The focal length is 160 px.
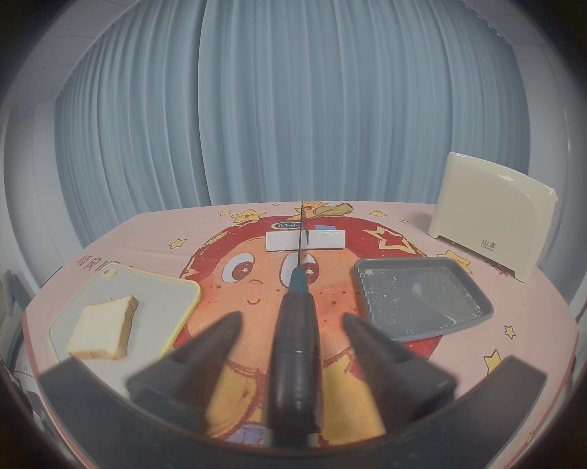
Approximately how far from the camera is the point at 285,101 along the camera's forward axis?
0.69m

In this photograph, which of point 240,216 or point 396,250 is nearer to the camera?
point 396,250

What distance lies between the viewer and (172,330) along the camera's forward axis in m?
0.11

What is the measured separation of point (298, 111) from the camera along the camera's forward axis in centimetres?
71.6

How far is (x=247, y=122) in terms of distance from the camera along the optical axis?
768mm

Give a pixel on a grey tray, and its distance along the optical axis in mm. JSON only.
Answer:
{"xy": [422, 296], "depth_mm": 133}

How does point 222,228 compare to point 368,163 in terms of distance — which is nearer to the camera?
point 222,228

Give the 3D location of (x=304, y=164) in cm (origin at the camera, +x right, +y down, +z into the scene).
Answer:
(6.2, -39.7, 85.2)

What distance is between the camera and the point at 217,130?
0.77 m

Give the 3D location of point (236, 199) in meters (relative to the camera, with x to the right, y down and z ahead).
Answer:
(-0.359, -0.223, 0.966)

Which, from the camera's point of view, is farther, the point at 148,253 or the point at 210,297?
the point at 148,253

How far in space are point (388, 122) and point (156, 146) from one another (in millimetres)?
1488

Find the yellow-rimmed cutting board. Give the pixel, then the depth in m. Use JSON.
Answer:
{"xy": [159, 292], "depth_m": 0.153}

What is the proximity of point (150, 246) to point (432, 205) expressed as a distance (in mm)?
766

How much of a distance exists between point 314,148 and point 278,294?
85.1 cm

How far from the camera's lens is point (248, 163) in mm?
872

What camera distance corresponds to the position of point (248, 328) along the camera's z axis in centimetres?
12.6

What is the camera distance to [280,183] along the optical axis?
914 millimetres

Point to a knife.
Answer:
[296,329]

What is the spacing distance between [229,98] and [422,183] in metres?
1.30

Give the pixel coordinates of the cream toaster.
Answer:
(492,213)
